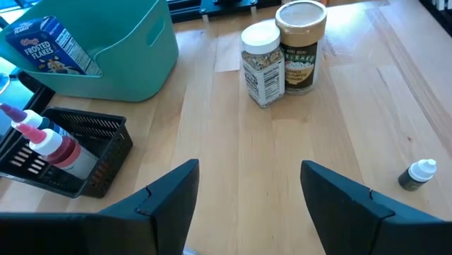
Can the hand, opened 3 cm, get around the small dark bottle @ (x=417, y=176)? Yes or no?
yes
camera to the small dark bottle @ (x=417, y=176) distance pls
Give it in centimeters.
21.8 cm
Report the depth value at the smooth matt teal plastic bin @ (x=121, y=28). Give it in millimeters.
479 mm
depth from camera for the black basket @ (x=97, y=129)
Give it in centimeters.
34.6 cm
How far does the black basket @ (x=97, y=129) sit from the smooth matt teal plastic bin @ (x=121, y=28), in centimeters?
25.3 cm
